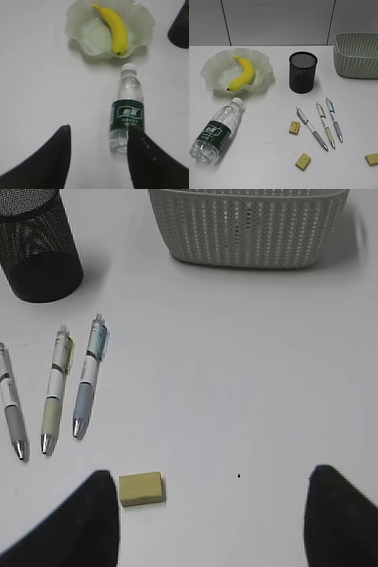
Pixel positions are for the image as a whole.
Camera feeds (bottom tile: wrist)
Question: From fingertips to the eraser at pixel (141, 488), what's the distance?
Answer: 24.9 cm.

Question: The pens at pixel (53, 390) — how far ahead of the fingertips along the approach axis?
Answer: 29.6 cm.

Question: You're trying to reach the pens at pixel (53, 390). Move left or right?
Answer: Left.

